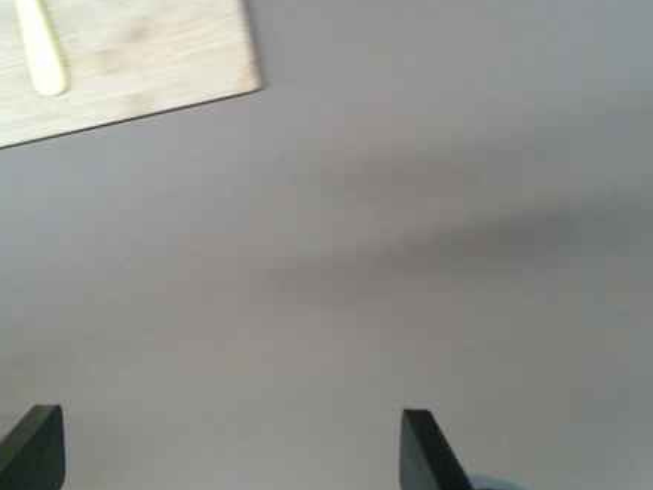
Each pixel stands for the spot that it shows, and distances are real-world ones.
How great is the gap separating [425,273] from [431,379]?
99 mm

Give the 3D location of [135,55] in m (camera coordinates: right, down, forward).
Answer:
(-0.149, -0.148, 0.430)

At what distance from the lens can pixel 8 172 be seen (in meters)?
0.46

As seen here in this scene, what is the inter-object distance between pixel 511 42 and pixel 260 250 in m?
0.26

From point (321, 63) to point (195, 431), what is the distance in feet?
1.15

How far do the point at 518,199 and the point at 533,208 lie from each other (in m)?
0.01

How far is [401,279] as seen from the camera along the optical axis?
502 millimetres

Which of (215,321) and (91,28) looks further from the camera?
(215,321)

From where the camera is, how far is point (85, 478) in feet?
1.78

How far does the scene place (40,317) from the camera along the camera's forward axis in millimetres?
499

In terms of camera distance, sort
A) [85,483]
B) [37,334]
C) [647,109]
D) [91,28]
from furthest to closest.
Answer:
1. [85,483]
2. [37,334]
3. [647,109]
4. [91,28]

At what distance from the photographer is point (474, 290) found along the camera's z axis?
1.664 ft

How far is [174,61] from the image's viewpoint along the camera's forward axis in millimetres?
433

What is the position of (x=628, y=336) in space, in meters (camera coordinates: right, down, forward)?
(0.260, 0.078, 0.523)

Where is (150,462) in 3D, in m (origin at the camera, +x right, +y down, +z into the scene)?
(-0.167, 0.206, 0.542)

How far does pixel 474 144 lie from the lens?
1.556 feet

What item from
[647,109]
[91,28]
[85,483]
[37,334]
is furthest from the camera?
[85,483]

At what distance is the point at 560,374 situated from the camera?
1.742 feet

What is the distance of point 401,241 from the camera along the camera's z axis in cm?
49.3

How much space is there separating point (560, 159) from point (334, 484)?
0.35m

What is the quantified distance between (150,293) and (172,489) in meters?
0.20

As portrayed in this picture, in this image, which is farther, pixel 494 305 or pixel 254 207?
pixel 494 305
